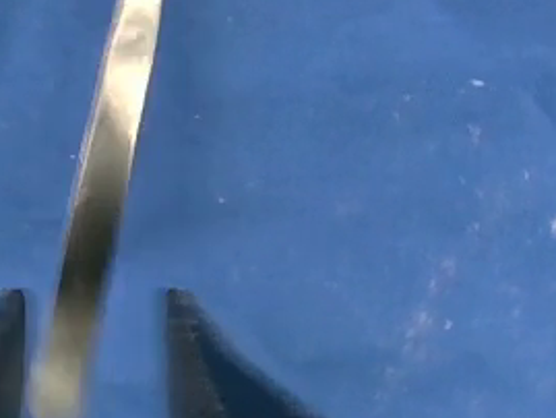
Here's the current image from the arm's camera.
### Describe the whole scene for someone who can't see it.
The view looks onto a blue surface dotted with pale specks and faint smudges. A long, shiny metal strip runs up the left side and out of the top of the picture. Two dark, blurry gripper tips show at the bottom, one on each side of the strip.

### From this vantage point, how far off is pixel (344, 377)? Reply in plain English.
It's roughly 22.2 centimeters from the lens.

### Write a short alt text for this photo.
A shiny metal strip lies across a blue surface marked with pale specks, with dark gripper tips at the bottom edge.

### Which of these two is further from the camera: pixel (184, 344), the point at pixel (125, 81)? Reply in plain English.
The farther one is the point at pixel (125, 81).

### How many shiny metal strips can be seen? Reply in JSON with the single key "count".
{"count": 1}

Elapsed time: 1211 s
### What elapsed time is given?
The elapsed time given is 1211 s.

